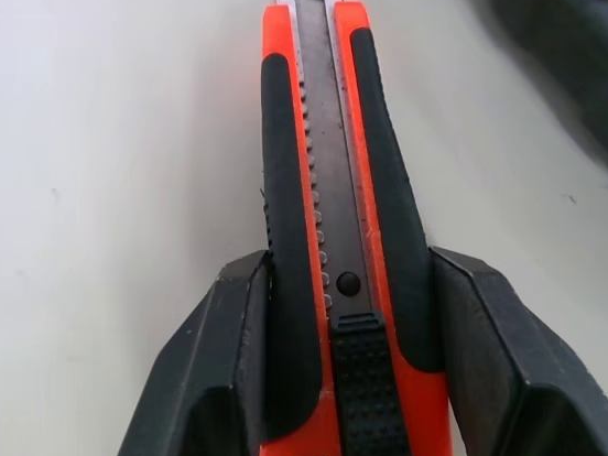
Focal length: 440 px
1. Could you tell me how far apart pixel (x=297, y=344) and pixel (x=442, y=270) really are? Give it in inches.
1.2 in
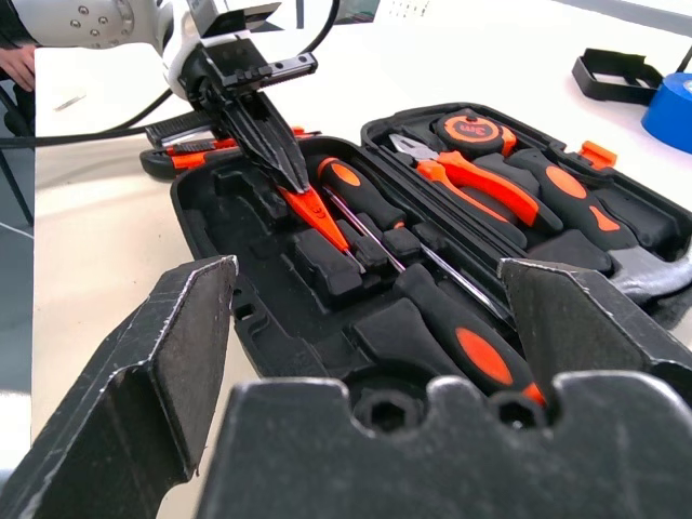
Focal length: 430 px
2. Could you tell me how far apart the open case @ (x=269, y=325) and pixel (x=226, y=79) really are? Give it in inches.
5.8 in
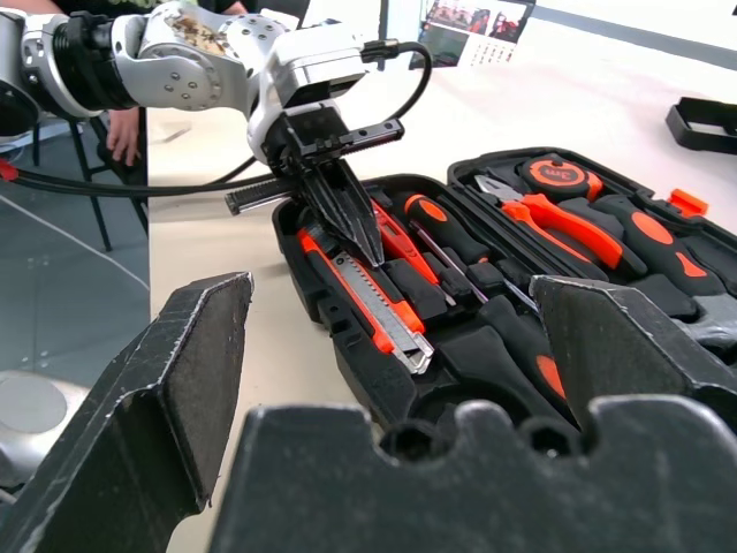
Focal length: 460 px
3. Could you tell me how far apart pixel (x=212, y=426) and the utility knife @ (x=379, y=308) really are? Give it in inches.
7.2 in
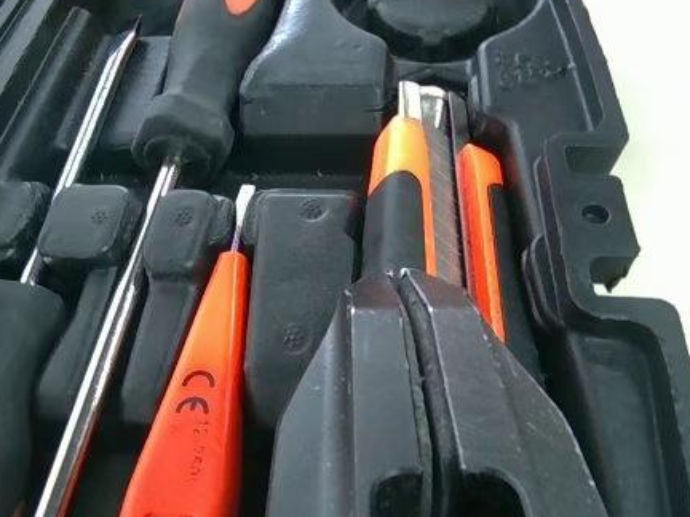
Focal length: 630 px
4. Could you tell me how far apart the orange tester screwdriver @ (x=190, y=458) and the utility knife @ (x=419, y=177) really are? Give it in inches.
2.5 in
